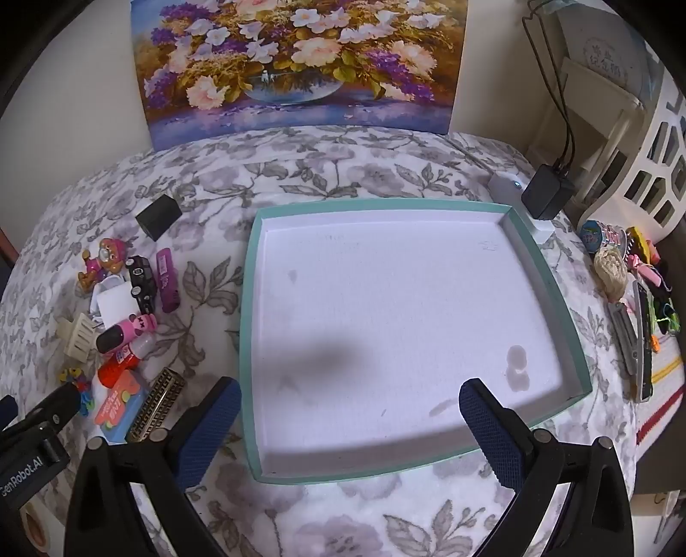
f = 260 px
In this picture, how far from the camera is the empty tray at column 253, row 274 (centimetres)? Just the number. 20.5
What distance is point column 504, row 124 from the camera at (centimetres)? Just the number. 40.6
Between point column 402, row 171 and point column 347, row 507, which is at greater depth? point column 402, row 171
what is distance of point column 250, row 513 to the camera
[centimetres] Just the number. 13.7
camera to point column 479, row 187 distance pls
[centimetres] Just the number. 31.6
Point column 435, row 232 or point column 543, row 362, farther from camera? point column 435, row 232
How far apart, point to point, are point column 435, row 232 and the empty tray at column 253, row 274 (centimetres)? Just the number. 18.8
